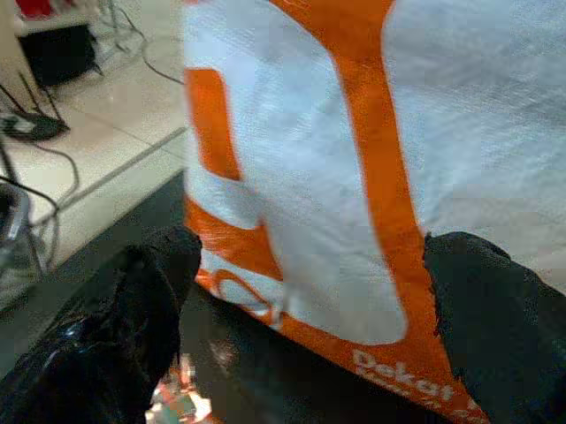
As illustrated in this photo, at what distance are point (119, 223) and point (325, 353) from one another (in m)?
0.234

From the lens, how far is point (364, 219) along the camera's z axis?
0.155 m

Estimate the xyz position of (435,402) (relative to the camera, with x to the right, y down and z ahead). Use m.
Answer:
(0.085, 0.107, 0.197)

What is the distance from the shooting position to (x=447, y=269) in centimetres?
9.1

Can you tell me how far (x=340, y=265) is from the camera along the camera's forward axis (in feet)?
0.579

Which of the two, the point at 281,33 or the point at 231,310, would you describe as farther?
the point at 231,310

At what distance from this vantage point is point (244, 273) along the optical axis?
228 millimetres

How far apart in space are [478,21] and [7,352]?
32.8 centimetres

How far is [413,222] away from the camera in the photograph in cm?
14.3

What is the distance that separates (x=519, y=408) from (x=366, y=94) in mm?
105

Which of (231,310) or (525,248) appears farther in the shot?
(231,310)

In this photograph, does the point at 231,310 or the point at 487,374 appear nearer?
the point at 487,374

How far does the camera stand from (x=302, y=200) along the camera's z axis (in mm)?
171

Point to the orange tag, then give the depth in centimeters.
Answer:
(172, 402), 22.7 centimeters

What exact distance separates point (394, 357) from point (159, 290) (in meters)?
0.158

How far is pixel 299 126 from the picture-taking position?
15.5 cm

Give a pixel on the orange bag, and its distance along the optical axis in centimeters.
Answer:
(292, 177), 16.9 centimeters

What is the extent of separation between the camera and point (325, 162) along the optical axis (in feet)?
0.505

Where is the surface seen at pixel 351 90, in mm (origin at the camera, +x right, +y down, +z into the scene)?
(26, -46, 135)
